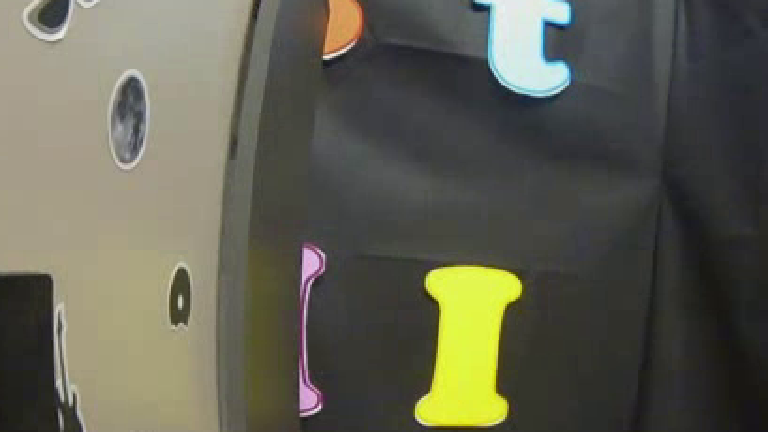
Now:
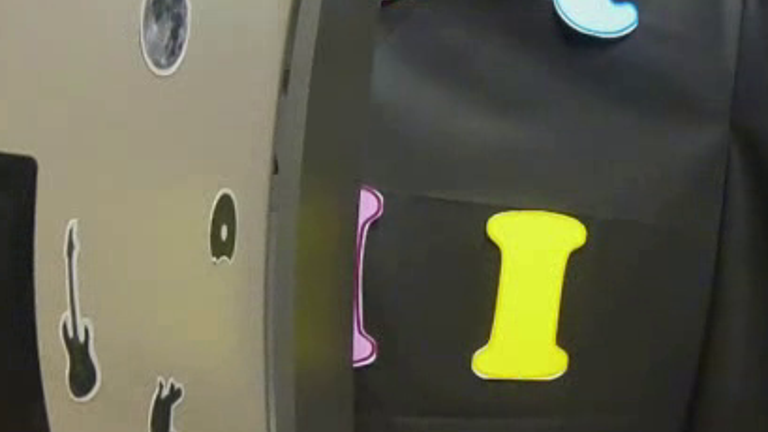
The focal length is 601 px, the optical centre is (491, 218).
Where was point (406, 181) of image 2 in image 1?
[347, 239]
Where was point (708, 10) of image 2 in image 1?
[640, 65]
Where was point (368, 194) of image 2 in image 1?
[311, 253]
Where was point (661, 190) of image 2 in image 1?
[595, 243]
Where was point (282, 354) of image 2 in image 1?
[235, 408]
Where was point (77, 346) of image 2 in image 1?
[67, 408]
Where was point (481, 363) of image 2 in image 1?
[424, 411]
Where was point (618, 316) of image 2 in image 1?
[555, 364]
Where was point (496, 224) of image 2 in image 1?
[435, 279]
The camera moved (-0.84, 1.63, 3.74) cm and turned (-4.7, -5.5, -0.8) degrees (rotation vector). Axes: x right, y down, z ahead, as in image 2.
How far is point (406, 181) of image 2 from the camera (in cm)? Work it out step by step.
Match in image 1: (347, 239)
Lens distortion: small
Corrected for the turn = (347, 239) rotated by (4.7, 5.5, 0.8) degrees = (407, 188)
Shift in y = 188 − 181 = 7 px, too small to triangulate
Depth ≈ 92.7 cm
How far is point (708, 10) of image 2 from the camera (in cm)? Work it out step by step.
Match in image 1: (640, 65)
Lens distortion: too large to triangulate
Depth ≈ 106.0 cm
